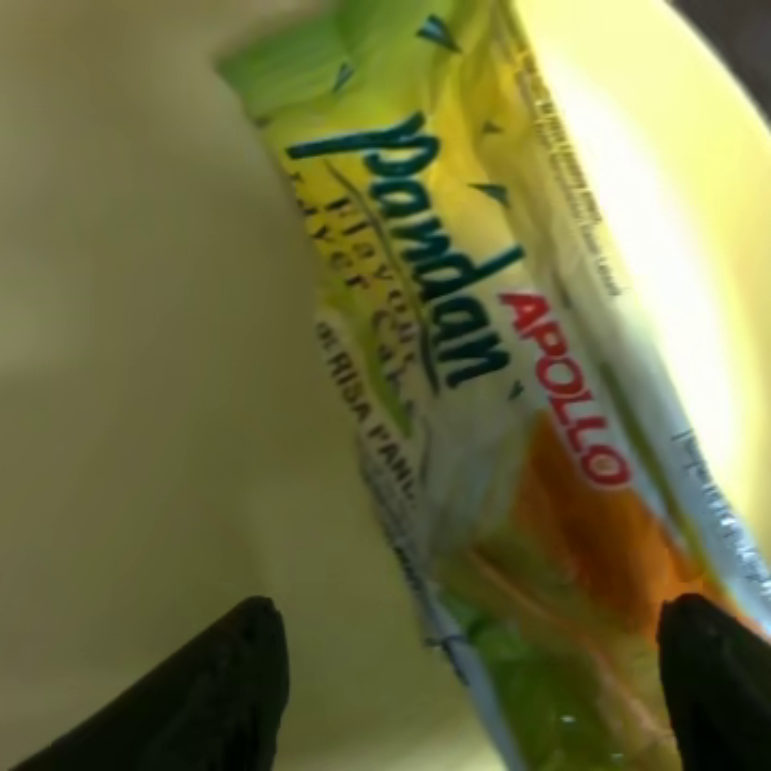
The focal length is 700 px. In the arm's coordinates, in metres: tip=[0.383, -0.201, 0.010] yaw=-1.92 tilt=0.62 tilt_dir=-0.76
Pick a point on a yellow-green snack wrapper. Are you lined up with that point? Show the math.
Yellow-green snack wrapper: at (560, 523)
Where the gripper would land if lowered vertically: (460, 632)
Offset right in the picture ≈ 0.015 m
Offset up in the picture ≈ 0.015 m
Picture right, in the arm's axes = (cos(yaw), sin(yaw)) = (cos(-1.92), sin(-1.92)) = (-0.342, -0.940)
Picture up, in the arm's axes = (-sin(yaw), cos(yaw)) = (0.940, -0.342)
Move = offset right * picture right + offset up * picture up = 0.015 * (-0.342, -0.940) + 0.015 * (0.940, -0.342) = (0.009, -0.019) m
Goal = tip + move = (0.383, -0.201) + (0.009, -0.019) = (0.392, -0.220) m
Distance to move = sqrt(0.009^2 + (-0.019)^2) = 0.021 m
Lined up (within 0.02 m)? 0.021 >= 0.02, so no
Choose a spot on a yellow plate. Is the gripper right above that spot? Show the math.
Yellow plate: at (65, 463)
Where the gripper would land if lowered vertically: (460, 632)
Offset right in the picture ≈ -0.053 m
Offset up in the picture ≈ 0.022 m
Picture right, in the arm's axes = (cos(yaw), sin(yaw)) = (cos(-1.92), sin(-1.92)) = (-0.342, -0.940)
Picture up, in the arm's axes = (-sin(yaw), cos(yaw)) = (0.940, -0.342)
Move = offset right * picture right + offset up * picture up = -0.053 * (-0.342, -0.940) + 0.022 * (0.940, -0.342) = (0.039, 0.042) m
Goal = tip + move = (0.383, -0.201) + (0.039, 0.042) = (0.422, -0.159) m
Distance to move = sqrt(0.039^2 + 0.042^2) = 0.057 m
Lined up (within 0.02 m)? 0.057 >= 0.02, so no
